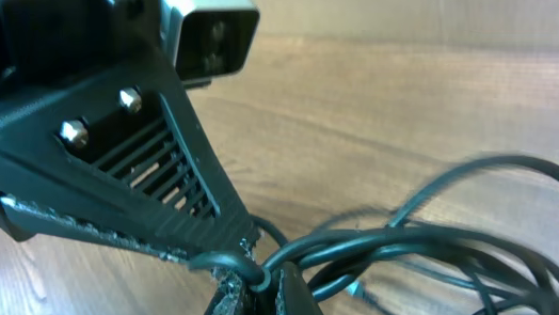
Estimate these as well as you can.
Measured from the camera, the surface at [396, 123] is 14.7 in away.
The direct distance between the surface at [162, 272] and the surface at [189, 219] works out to 12.4 in.
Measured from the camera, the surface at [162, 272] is 15.2 in away.
